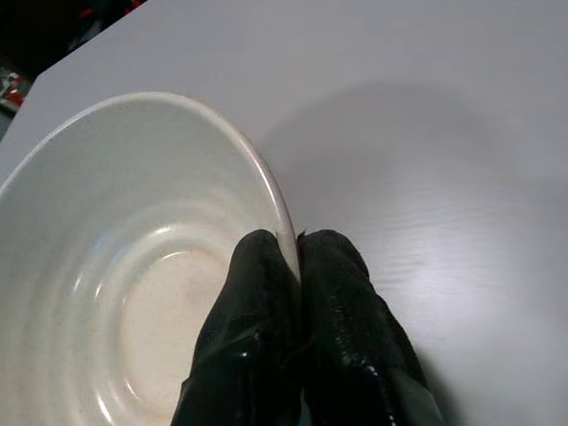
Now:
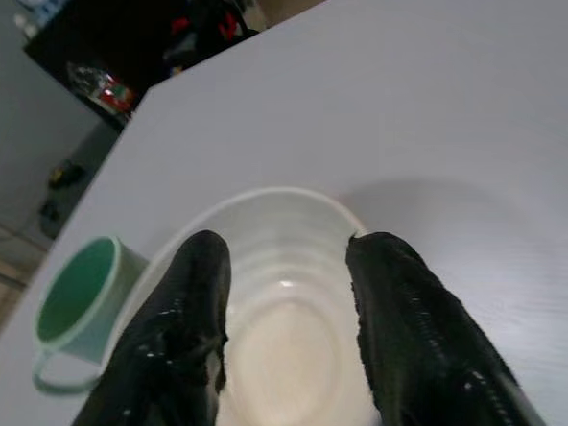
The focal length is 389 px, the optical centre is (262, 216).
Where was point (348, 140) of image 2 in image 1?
[222, 95]
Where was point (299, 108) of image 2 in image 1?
[178, 71]
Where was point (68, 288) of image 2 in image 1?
out of view
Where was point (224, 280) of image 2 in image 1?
on the gripper
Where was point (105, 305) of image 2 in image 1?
out of view
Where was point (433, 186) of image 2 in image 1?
[297, 127]
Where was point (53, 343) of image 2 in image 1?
out of view
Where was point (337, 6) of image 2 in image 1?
out of view
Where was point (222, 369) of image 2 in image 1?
on the gripper
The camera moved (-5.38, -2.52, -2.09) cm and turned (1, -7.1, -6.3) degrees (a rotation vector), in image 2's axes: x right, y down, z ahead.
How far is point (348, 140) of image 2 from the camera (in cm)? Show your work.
In image 1: (222, 95)
Lens distortion: small
With the camera's turn undone = (222, 95) rotated by (-1, 7.1, 6.3) degrees = (283, 102)
Parallax in x = 283 - 348 = -65 px
Pixels from centre = 283 - 262 = 21 px
Depth = (focal length * move right - pixels from centre * move ahead) / parallax = (389 * (-5.38) - 21 * (-2.09)) / (-65) = (-2092.82 - (-43.89)) / (-65) = -2048.93 / (-65) = 31.5 cm
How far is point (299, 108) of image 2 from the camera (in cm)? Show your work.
In image 1: (178, 71)
Lens distortion: small
With the camera's turn undone = (178, 71) rotated by (-1, 7.1, 6.3) degrees = (243, 75)
Parallax in x = 243 - 299 = -56 px
Pixels from centre = 243 - 262 = -19 px
Depth = (focal length * move right - pixels from centre * move ahead) / parallax = (389 * (-5.38) - (-19) * (-2.09)) / (-56) = (-2092.82 - 39.71) / (-56) = -2132.53 / (-56) = 38.1 cm
